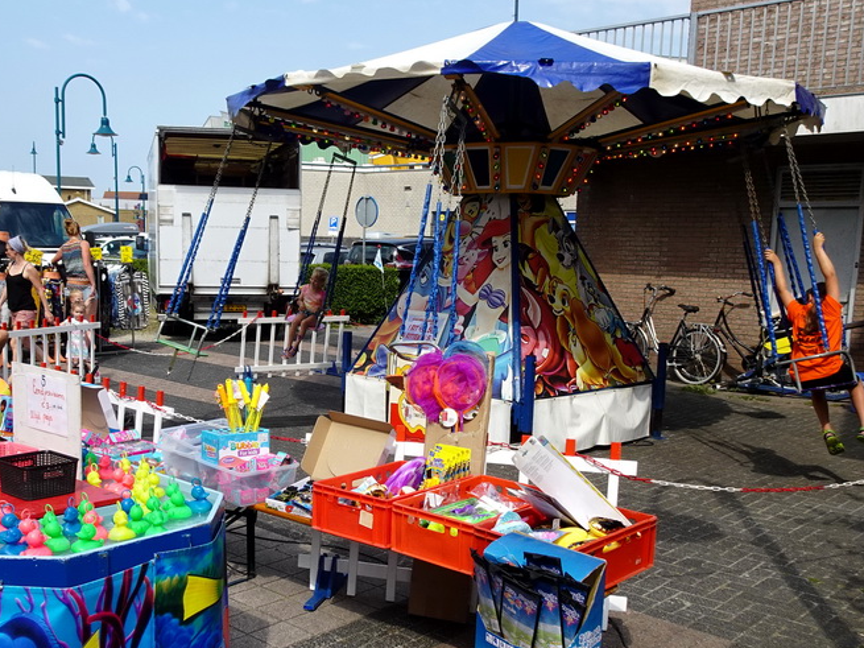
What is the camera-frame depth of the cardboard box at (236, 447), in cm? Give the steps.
Edge pixels: (200, 453), (272, 456)
True size parallel to the image plane ~ 40.8 cm
Apparent size = sqrt((272 - 200)**2 + (456 - 453)**2) = 72 px
Focal length ~ 960 px
Distance = focal length * true size / apparent size = 960 * 40.8 / 72 = 544.0 cm
